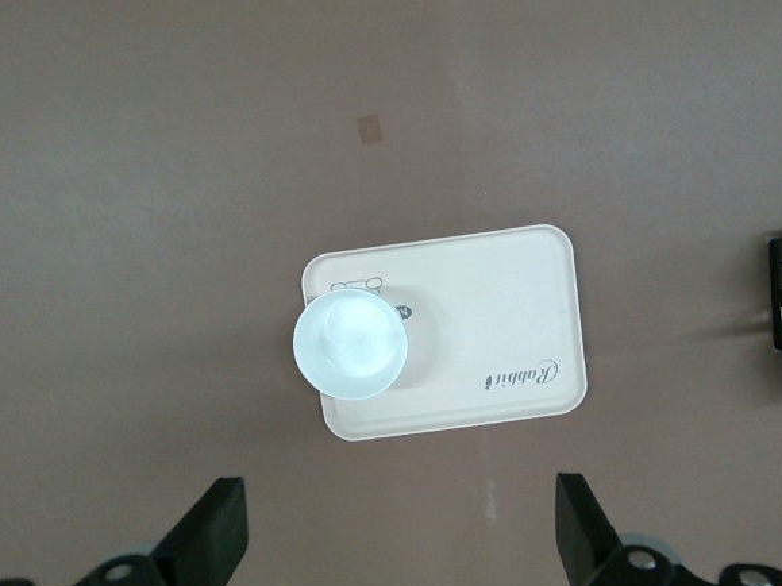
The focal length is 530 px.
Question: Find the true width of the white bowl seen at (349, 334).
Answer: Just about 0.119 metres.

